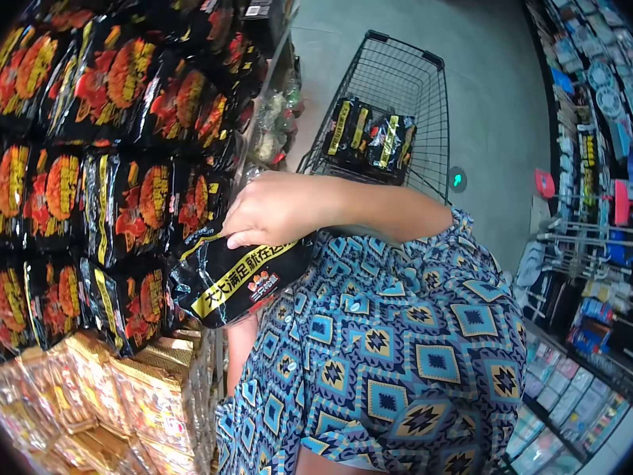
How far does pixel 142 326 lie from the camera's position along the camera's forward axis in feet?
1.240

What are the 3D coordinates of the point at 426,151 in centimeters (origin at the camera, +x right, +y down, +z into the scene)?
(40.4, -31.6, 78.8)

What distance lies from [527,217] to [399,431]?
2139 millimetres

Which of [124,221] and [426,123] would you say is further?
[426,123]

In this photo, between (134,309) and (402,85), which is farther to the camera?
(402,85)

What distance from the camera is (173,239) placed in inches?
17.62

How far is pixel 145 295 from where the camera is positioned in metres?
0.387

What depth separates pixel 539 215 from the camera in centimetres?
145.9

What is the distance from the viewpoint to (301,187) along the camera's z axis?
0.244 m

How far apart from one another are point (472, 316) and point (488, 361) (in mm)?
45

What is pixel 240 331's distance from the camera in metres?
0.444

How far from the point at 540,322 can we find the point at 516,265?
607mm

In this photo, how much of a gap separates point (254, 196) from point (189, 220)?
12.66 inches

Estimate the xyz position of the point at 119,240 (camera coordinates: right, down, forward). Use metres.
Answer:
(-0.336, 0.006, 0.313)

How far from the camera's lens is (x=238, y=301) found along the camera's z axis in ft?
0.951

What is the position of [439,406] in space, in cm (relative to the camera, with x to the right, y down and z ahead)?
(9.2, 12.7, 13.3)

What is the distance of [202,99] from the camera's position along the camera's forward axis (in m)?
0.424

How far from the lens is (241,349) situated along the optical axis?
17.23 inches

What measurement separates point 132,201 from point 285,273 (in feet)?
0.982

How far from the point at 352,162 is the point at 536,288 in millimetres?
2226

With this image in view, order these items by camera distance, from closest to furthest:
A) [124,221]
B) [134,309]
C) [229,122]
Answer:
[124,221], [134,309], [229,122]

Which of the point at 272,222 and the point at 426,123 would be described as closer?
the point at 272,222

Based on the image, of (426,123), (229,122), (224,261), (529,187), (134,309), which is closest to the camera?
(224,261)
